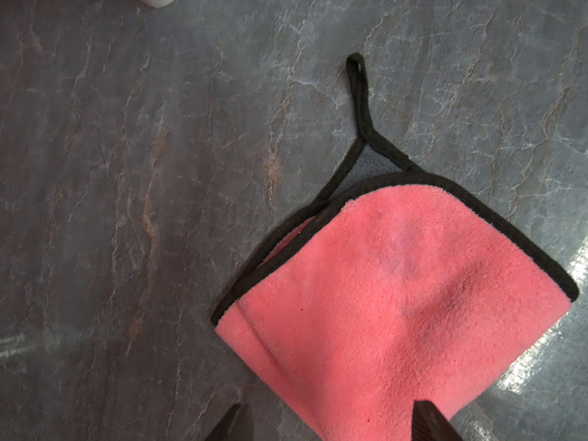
How far do I need to slide sideways to line up with the coral-pink dishcloth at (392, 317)?
1) 37 millimetres right
2) 37 millimetres left
1
What is the forward (approach-axis) distance from the jaw tips to the coral-pink dishcloth?
1) 82 millimetres
2) 157 millimetres
1
